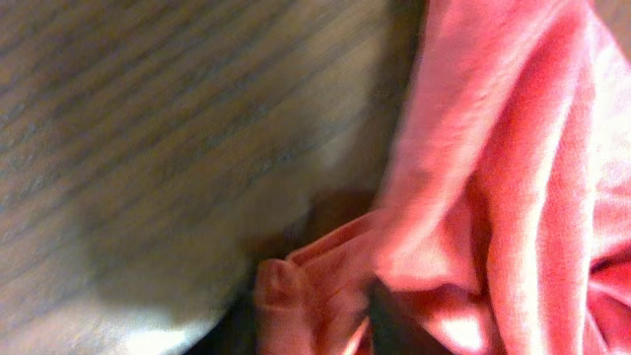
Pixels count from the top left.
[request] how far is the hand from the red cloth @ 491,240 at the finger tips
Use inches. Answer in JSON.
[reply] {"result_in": 2.2}
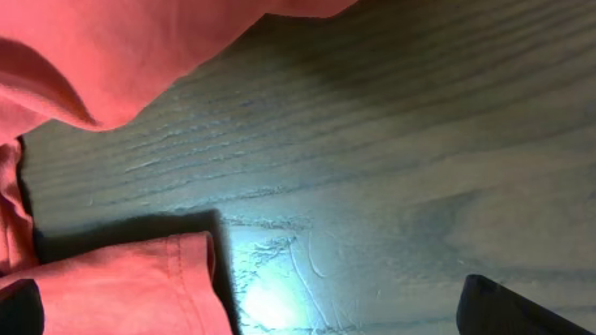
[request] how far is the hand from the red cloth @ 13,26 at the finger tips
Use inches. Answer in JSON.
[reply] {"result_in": 6.5}
